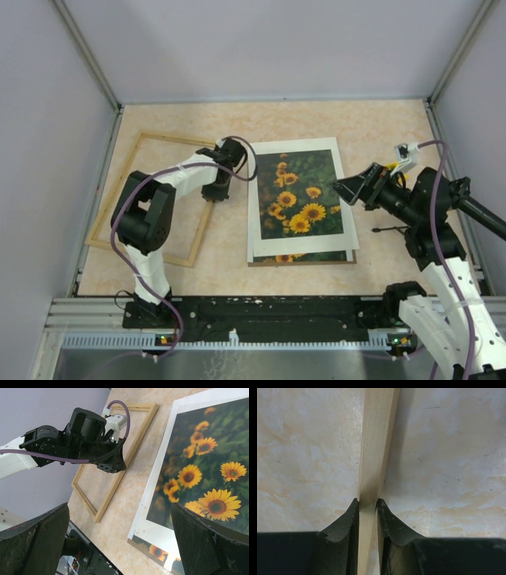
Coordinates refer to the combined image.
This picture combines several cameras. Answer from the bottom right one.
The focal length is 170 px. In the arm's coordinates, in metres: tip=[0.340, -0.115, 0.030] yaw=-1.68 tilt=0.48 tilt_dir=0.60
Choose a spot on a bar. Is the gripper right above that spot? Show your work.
Bar: pixel (379, 434)
Where the gripper would land: (371, 499)
Error right in the image ~ 0.005 m
Error up in the image ~ 0.059 m
Image right, in the arm's axes = (cos(yaw), sin(yaw)) = (cos(-1.68), sin(-1.68)) = (-0.109, -0.994)
Image up, in the arm's axes = (-sin(yaw), cos(yaw)) = (0.994, -0.109)
Move = error right * image right + error up * image up = 0.005 * (-0.109, -0.994) + 0.059 * (0.994, -0.109) = (0.058, -0.011) m
Target = tip + move = (0.340, -0.115) + (0.058, -0.011) = (0.398, -0.126) m
Length of the move = sqrt(0.058**2 + (-0.011)**2) = 0.059 m
Lined up (within 0.02 m)? 0.059 >= 0.02, so no
